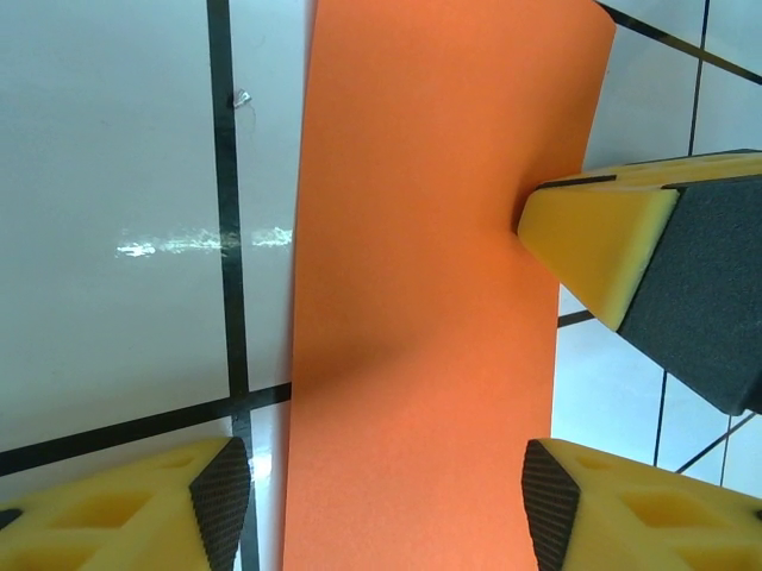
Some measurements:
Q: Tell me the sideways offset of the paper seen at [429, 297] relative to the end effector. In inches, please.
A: 0.4 to the right
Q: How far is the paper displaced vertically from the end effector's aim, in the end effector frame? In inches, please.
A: 0.6 up
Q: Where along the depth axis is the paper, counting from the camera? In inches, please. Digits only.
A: 4.8
